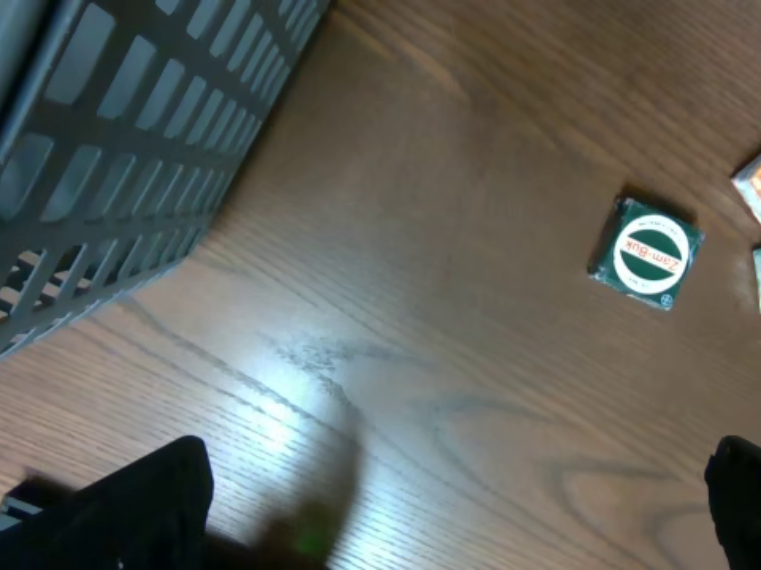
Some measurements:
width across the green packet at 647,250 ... 2.5 inches
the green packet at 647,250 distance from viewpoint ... 14.3 inches
